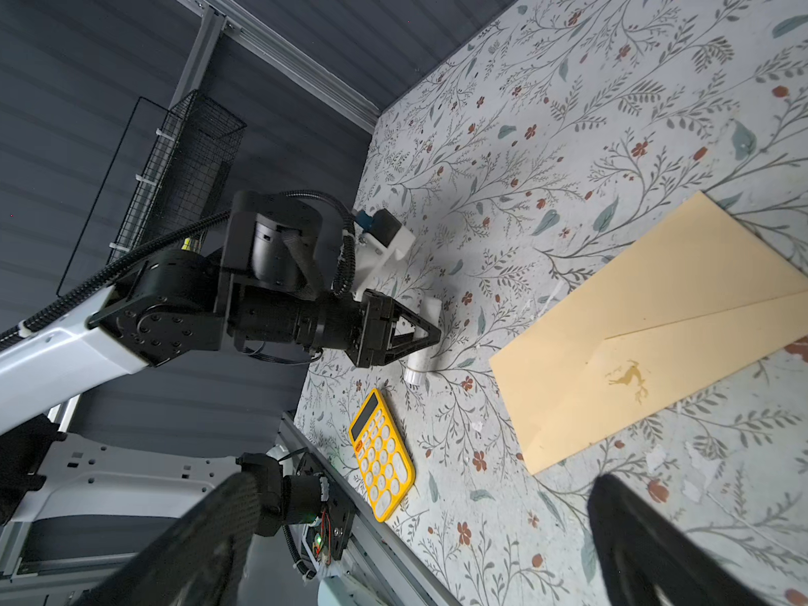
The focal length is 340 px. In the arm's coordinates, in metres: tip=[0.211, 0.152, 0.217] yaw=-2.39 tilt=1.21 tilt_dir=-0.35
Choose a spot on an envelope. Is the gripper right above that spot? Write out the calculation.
Envelope: at (699, 301)
Where the gripper would land: (677, 497)
Gap right in the picture ≈ 0.051 m
Gap up in the picture ≈ 0.107 m
Picture right, in the arm's axes = (cos(yaw), sin(yaw)) = (cos(-2.39), sin(-2.39)) = (-0.731, -0.683)
Picture up, in the arm's axes = (-sin(yaw), cos(yaw)) = (0.683, -0.731)
Move = gap right × picture right + gap up × picture up = 0.051 × (-0.731, -0.683) + 0.107 × (0.683, -0.731) = (0.036, -0.113) m
Target = tip + move = (0.211, 0.152) + (0.036, -0.113) = (0.247, 0.039) m
Distance to move = √(0.036² + (-0.113)²) = 0.119 m
Lined up (within 0.02 m)? 0.119 ≥ 0.02, so no
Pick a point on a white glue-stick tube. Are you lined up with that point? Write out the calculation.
White glue-stick tube: at (422, 358)
Where the gripper would land: (677, 497)
Gap right in the picture ≈ -0.218 m
Gap up in the picture ≈ 0.143 m
Picture right, in the arm's axes = (cos(yaw), sin(yaw)) = (cos(-2.39), sin(-2.39)) = (-0.731, -0.683)
Picture up, in the arm's axes = (-sin(yaw), cos(yaw)) = (0.683, -0.731)
Move = gap right × picture right + gap up × picture up = -0.218 × (-0.731, -0.683) + 0.143 × (0.683, -0.731) = (0.257, 0.044) m
Target = tip + move = (0.211, 0.152) + (0.257, 0.044) = (0.468, 0.196) m
Distance to move = √(0.257² + 0.044²) = 0.261 m
Lined up (within 0.02 m)? 0.261 ≥ 0.02, so no
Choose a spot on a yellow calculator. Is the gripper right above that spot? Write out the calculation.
Yellow calculator: at (388, 474)
Where the gripper would land: (677, 497)
Gap right in the picture ≈ -0.304 m
Gap up in the picture ≈ 0.029 m
Picture right, in the arm's axes = (cos(yaw), sin(yaw)) = (cos(-2.39), sin(-2.39)) = (-0.731, -0.683)
Picture up, in the arm's axes = (-sin(yaw), cos(yaw)) = (0.683, -0.731)
Move = gap right × picture right + gap up × picture up = -0.304 × (-0.731, -0.683) + 0.029 × (0.683, -0.731) = (0.242, 0.186) m
Target = tip + move = (0.211, 0.152) + (0.242, 0.186) = (0.453, 0.338) m
Distance to move = √(0.242² + 0.186²) = 0.305 m
Lined up (within 0.02 m)? 0.305 ≥ 0.02, so no
